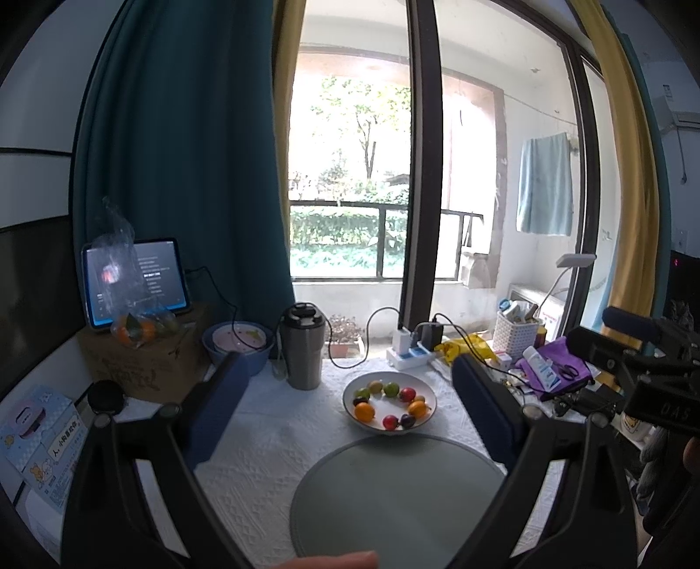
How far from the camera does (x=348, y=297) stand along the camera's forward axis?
208.7 cm

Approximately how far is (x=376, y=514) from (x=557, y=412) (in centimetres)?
42.1

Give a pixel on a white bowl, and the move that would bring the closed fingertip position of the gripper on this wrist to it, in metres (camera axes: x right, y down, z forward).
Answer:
(423, 393), offset (0.152, 0.184, 0.358)

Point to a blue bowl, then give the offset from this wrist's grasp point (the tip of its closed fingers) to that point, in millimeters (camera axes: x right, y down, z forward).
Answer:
(239, 344), offset (-240, 101, 423)

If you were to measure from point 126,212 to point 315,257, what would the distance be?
4.936ft

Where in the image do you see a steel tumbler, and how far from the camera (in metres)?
[303,346], 0.487 metres

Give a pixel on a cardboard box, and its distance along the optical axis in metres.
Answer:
[145, 359], 0.356 metres

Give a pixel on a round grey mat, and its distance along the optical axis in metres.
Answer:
(394, 499), 0.275 metres

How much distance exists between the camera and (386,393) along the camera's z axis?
1.630ft

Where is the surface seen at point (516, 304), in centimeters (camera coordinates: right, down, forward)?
(43.4, 5.5, 58.8)

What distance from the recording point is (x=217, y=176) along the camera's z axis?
0.500m

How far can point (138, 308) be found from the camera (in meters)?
0.380

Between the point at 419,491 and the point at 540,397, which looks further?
the point at 540,397

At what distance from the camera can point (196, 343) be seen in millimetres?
473

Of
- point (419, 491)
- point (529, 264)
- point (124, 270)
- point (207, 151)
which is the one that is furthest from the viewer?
point (529, 264)

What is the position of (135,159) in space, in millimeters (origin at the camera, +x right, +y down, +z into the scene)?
(-500, -293, 435)

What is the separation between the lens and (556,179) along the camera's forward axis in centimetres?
123.9

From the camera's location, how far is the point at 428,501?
0.266m

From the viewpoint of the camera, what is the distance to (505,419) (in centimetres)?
7.0

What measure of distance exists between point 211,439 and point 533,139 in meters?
2.072

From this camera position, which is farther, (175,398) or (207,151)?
(207,151)

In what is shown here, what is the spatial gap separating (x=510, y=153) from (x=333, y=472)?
199.3 centimetres
